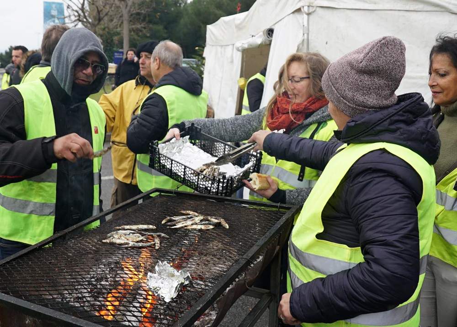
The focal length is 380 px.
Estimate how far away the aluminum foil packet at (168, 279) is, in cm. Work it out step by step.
Endpoints: (186, 270), (161, 298)
Physical size: about 15.1 cm
Size in pixels = sqrt((186 - 161)^2 + (298 - 270)^2) = 38 px
Distance from the camera = focal length * physical size / size in pixels = 380 * 15.1 / 38 = 151.0 cm
